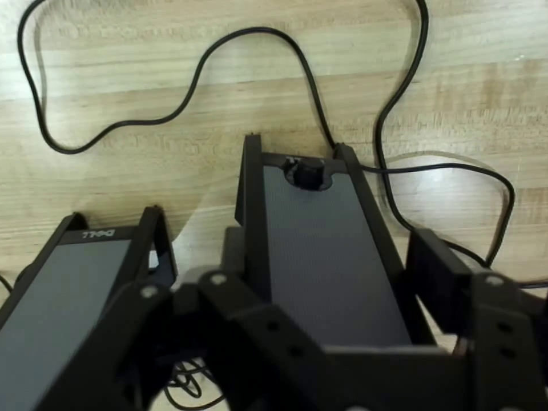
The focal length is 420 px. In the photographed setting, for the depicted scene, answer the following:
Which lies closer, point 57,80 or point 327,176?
point 327,176

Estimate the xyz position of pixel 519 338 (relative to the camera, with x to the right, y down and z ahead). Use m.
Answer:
(0.053, 0.029, 0.093)

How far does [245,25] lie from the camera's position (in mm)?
235

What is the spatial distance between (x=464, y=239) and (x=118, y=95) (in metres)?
0.245

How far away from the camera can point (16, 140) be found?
260mm

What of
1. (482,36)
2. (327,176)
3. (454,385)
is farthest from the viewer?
(482,36)

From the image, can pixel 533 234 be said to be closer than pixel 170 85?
No

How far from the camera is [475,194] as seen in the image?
27.9 cm

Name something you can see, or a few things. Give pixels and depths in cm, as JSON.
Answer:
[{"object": "matching speaker", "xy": [53, 308], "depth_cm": 19.9}]

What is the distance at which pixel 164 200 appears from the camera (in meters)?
0.278

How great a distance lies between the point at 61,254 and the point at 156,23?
0.143 metres

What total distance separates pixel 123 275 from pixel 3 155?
0.128m

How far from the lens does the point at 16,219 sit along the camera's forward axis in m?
0.283

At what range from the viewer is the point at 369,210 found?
199 mm

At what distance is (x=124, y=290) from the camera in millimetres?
112

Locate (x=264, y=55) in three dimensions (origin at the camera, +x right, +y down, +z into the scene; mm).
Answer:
(-6, -87, 242)

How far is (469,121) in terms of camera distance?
26.0cm

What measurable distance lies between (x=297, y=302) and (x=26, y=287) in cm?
15.4
